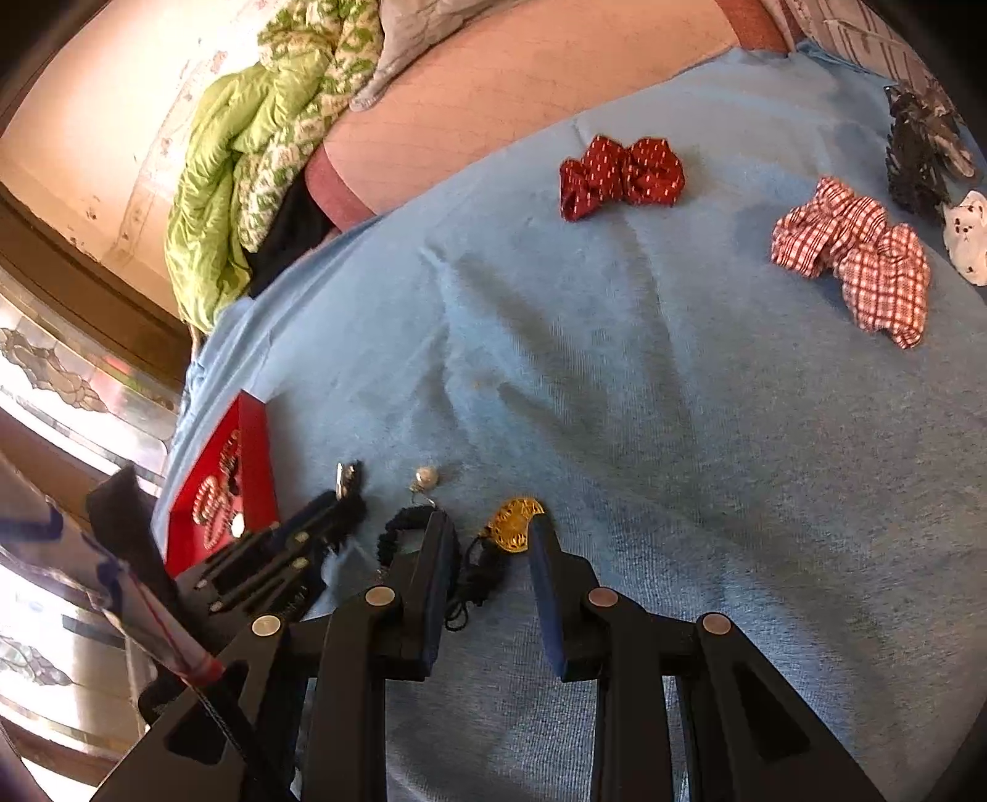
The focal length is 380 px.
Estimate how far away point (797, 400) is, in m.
0.11
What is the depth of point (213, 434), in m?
0.38
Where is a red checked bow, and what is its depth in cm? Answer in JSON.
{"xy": [639, 174], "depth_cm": 18.1}
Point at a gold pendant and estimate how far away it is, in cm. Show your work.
Location: (509, 524)
Edges: (501, 548), (525, 497)
Size in pixels = sqrt((525 - 501)**2 + (548 - 497)**2) = 56 px
Real size ~ 2.4 cm
Depth = focal length * real size / size in pixels = 380 * 2.4 / 56 = 16.3 cm
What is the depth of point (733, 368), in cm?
13.2
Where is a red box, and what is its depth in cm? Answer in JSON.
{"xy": [245, 416], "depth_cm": 34.5}
